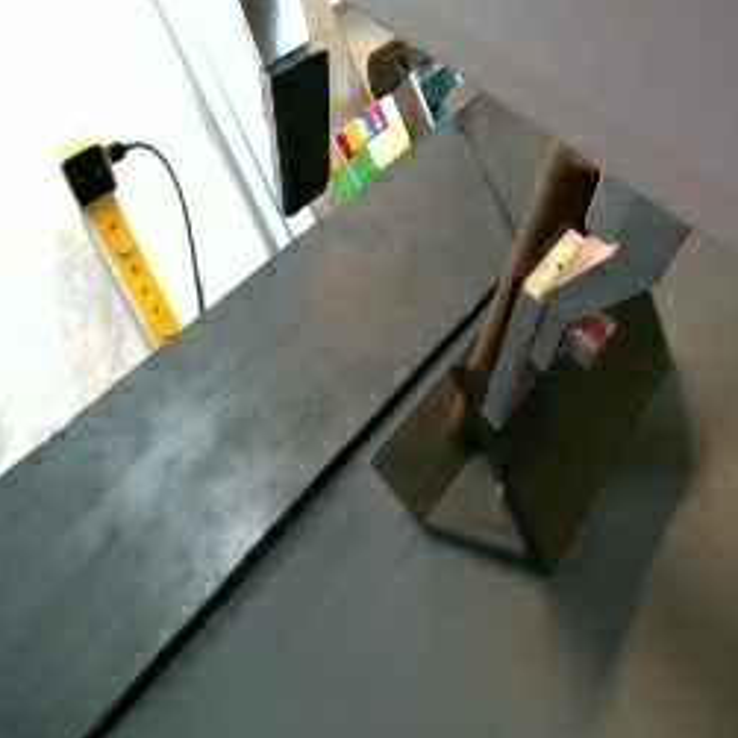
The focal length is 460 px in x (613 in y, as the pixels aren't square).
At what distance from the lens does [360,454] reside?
1.276 ft

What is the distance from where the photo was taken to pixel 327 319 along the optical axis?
18.28 inches

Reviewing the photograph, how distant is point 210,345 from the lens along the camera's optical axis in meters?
0.449

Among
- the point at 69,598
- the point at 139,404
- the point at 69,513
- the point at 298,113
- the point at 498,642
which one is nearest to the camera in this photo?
the point at 298,113

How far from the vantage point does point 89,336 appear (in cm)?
51.4

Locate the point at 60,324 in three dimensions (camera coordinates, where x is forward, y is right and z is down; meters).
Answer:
(0.500, -0.342, -0.037)

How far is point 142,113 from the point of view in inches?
21.54

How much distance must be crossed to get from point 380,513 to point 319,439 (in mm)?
113

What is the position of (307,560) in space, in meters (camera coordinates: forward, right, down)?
(0.308, -0.042, 0.096)

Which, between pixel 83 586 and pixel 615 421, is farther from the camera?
pixel 83 586

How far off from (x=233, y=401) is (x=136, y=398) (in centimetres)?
9.1

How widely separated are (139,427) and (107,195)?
21.1 centimetres

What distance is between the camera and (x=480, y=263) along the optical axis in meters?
0.505

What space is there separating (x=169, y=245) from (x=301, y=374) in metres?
0.249

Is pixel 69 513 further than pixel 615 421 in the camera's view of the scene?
Yes

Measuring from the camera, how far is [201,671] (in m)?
0.285

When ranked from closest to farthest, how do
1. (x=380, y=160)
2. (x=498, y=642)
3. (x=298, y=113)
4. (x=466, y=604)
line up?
(x=298, y=113)
(x=498, y=642)
(x=466, y=604)
(x=380, y=160)

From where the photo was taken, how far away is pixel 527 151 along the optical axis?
20.58 inches

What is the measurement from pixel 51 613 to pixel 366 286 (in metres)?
0.342

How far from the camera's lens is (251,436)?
1.302 ft

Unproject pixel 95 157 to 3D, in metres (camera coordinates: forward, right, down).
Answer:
(0.457, -0.276, -0.160)

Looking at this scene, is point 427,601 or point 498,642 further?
point 427,601

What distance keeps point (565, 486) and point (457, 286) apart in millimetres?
315
